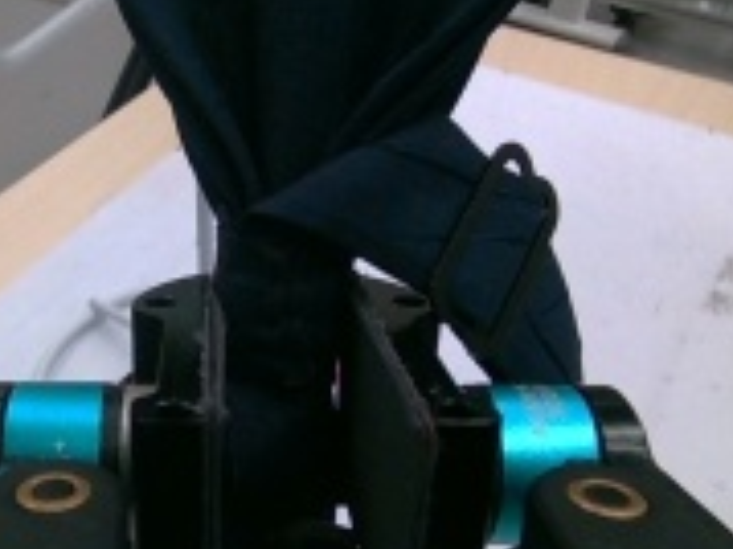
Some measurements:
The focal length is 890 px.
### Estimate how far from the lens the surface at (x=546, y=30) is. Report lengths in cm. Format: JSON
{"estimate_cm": 216}

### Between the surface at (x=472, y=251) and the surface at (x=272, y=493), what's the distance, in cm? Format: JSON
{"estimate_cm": 3}

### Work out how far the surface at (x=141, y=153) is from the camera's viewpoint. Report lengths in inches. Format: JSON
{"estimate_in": 21}

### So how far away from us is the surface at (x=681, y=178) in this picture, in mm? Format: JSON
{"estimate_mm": 537}

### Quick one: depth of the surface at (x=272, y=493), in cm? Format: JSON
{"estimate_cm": 10}

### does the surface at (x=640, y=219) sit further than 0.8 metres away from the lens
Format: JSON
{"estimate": false}

